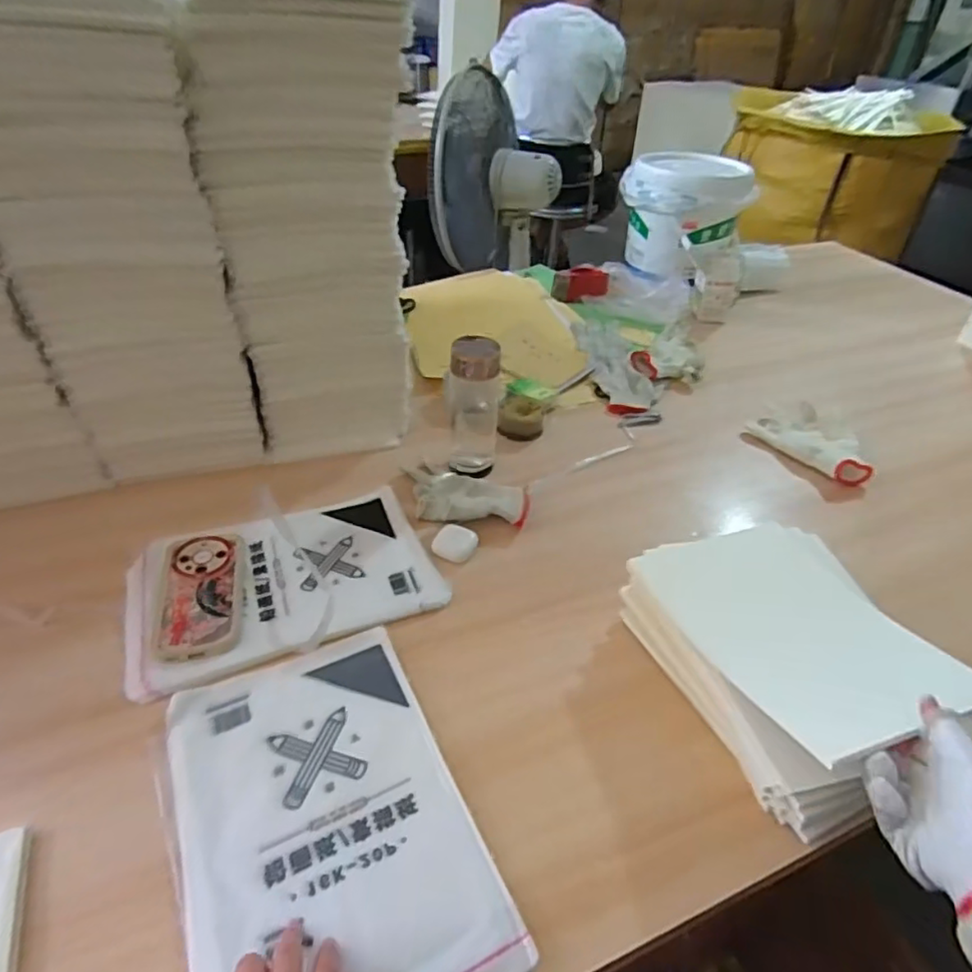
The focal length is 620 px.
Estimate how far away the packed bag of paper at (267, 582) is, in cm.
70.8
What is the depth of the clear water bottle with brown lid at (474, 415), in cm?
84.3
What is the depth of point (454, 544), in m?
0.758
